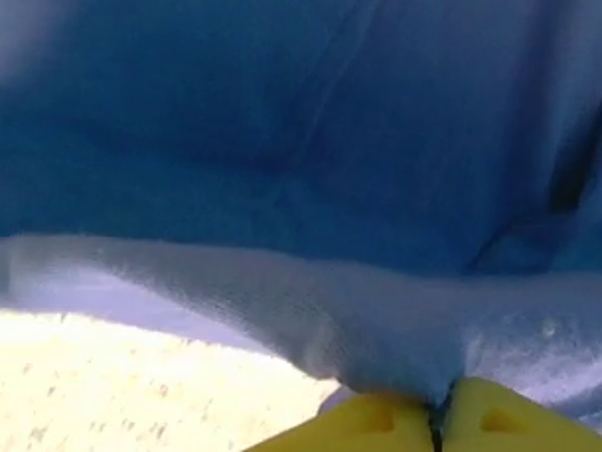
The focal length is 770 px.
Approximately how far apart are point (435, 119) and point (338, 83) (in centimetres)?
3.8

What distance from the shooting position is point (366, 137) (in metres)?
0.225

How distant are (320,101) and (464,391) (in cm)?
13.7

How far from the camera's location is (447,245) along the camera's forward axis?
26.1cm

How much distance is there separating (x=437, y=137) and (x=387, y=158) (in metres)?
0.017

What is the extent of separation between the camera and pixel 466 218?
10.23 inches

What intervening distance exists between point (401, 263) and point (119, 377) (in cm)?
9.8

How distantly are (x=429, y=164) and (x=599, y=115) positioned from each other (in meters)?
0.066

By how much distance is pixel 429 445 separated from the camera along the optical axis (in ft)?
0.246

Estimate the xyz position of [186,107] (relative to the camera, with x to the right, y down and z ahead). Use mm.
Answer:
(-28, -30, 198)

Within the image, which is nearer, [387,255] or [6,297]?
[6,297]

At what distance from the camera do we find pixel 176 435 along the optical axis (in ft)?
0.975

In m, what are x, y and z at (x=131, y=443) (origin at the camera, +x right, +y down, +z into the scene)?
(-0.058, 0.075, 0.291)

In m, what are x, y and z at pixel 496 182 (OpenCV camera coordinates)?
(0.067, -0.015, 0.256)

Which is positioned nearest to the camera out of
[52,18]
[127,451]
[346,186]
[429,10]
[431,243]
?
[52,18]

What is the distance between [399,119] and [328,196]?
0.031m

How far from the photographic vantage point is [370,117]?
0.725ft

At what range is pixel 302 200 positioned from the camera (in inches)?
8.94

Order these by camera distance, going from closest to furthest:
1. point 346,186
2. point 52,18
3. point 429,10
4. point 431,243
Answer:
point 52,18 → point 429,10 → point 346,186 → point 431,243

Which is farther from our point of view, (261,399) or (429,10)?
(261,399)

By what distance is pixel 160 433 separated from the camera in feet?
0.960

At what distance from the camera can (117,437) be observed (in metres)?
0.285

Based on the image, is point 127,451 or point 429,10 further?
point 127,451
